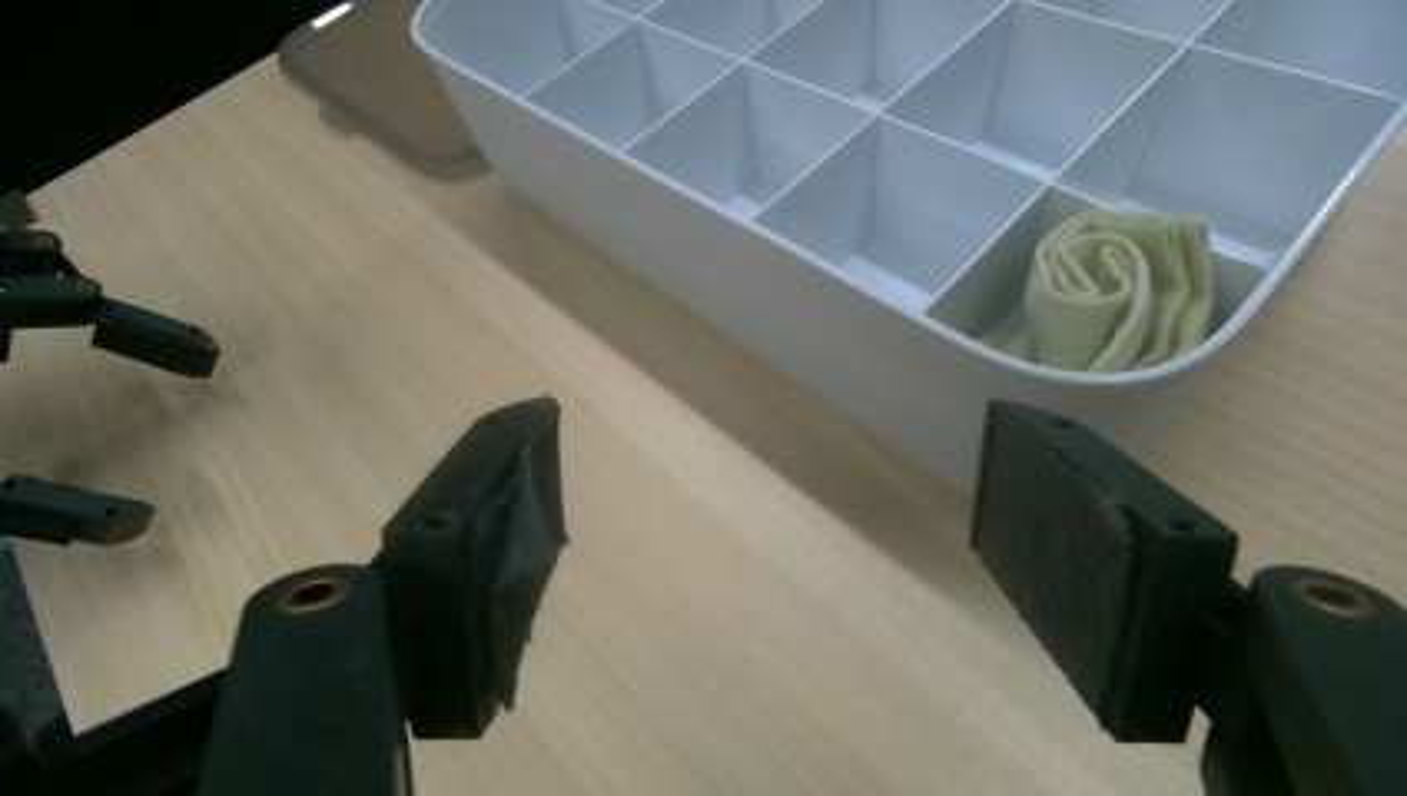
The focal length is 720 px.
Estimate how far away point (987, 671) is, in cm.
19.0
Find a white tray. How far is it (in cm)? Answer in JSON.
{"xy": [1013, 124], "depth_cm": 29.7}
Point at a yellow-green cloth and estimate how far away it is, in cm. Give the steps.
Location: (1119, 286)
Endpoints: (1027, 286), (1212, 297)
Apparent size = √((1212 − 1027)² + (297 − 286)²) = 185 px
Real size ≈ 5.0 cm
Depth = focal length × real size / apparent size = 720 × 5.0 / 185 = 19.5 cm
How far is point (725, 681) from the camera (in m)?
0.202
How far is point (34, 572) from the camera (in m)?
0.273
